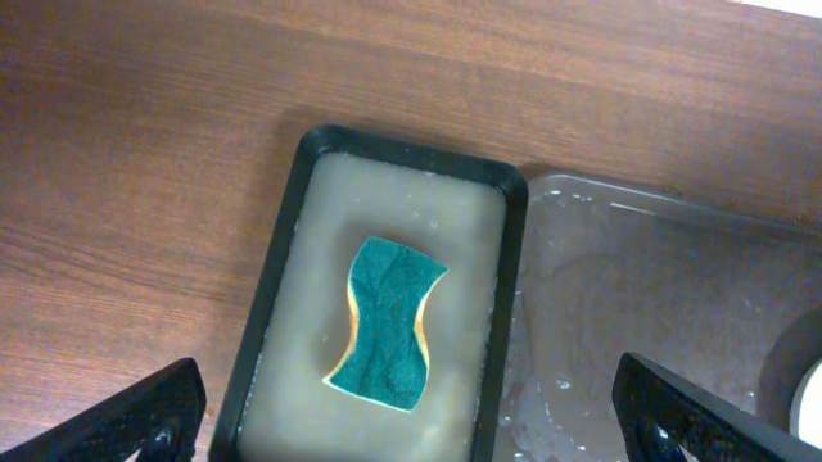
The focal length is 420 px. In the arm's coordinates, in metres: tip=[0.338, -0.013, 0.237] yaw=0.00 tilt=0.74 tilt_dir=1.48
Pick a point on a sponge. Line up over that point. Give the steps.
Sponge: at (387, 322)
Spot straight below the gripper: (386, 361)
Error right in the image: about 0.001 m
Error up in the image: about 0.026 m
Image right, in the arm's axes = (cos(yaw), sin(yaw)) = (cos(0.00), sin(0.00)) = (1.000, 0.000)
Image up, in the arm's axes = (-sin(yaw), cos(yaw)) = (0.000, 1.000)
Move = error right * image right + error up * image up = 0.001 * (1.000, 0.000) + 0.026 * (0.000, 1.000) = (0.001, 0.026) m
Target = tip + move = (0.338, -0.013) + (0.001, 0.026) = (0.339, 0.013) m
Length of the move = sqrt(0.001^2 + 0.026^2) = 0.026 m
Lined up before the move (within 0.02 m)? 0.026 >= 0.02, so no
